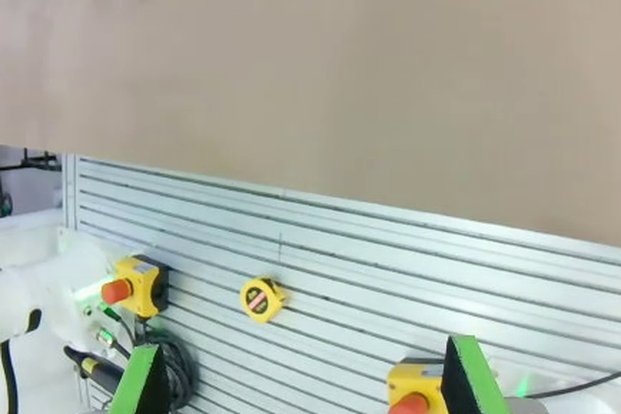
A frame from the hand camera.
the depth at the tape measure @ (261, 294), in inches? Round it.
about 28 in

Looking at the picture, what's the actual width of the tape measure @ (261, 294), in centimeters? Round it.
about 6 cm

